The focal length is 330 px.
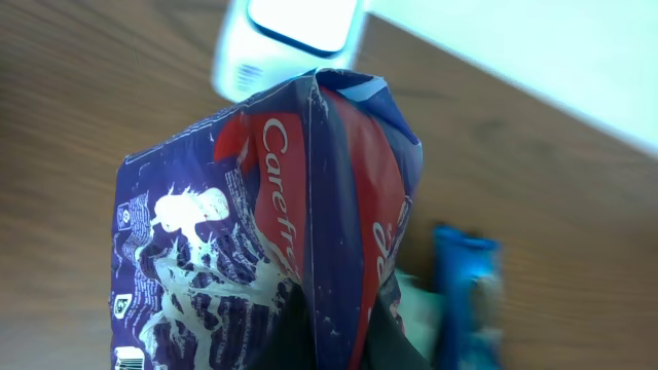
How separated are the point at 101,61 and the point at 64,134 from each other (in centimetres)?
6.4

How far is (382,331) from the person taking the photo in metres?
0.064

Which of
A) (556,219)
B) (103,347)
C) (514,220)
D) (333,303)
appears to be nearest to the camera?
(333,303)

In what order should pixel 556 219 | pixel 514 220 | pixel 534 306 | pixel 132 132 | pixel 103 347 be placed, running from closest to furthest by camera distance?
pixel 103 347 → pixel 132 132 → pixel 534 306 → pixel 514 220 → pixel 556 219

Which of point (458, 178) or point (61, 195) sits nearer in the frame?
point (61, 195)

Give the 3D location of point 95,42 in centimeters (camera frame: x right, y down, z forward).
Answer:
(-17.6, -10.8, 25.2)

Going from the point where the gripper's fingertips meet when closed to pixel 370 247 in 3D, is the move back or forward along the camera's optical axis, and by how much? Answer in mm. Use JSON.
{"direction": "back", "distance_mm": 21}

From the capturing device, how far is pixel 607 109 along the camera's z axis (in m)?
0.417

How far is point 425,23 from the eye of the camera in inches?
14.27

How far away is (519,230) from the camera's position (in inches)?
13.68

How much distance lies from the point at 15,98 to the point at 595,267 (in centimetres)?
55.4

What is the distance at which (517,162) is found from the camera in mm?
378

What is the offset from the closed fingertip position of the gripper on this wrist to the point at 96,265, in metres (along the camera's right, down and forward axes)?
(-0.145, 0.017, 0.114)

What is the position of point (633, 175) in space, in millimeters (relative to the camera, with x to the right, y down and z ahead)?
(424, -12, 455)

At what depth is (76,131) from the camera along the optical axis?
229 mm

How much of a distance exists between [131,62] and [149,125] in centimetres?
5.6

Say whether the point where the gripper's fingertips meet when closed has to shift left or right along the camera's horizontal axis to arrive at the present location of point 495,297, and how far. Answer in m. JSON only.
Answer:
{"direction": "right", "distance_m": 0.158}

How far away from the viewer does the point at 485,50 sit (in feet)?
1.235

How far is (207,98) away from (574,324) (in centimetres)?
41.2

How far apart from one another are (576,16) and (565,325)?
303mm

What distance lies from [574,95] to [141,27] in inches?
18.74

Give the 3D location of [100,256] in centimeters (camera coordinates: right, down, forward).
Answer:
(-14.4, 4.7, 21.2)

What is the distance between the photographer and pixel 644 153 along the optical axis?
0.479 metres

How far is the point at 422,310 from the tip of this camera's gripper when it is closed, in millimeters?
186

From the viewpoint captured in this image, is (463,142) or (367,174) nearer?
(367,174)

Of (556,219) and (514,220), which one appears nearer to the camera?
(514,220)

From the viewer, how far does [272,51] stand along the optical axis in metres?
0.229
